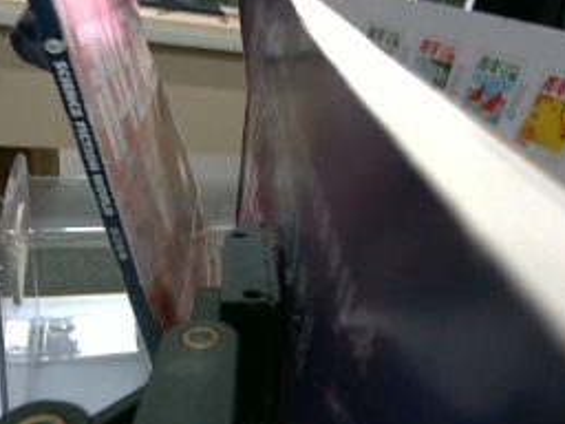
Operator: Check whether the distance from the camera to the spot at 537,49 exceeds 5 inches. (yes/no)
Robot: Yes
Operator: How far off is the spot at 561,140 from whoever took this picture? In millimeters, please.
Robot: 210 millimeters
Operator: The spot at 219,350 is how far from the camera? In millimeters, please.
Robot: 74 millimeters
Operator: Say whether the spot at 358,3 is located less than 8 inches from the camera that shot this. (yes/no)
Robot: No
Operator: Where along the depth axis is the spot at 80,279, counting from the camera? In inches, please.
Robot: 56.2 inches
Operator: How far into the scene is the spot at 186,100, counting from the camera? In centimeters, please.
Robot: 150.7 centimeters
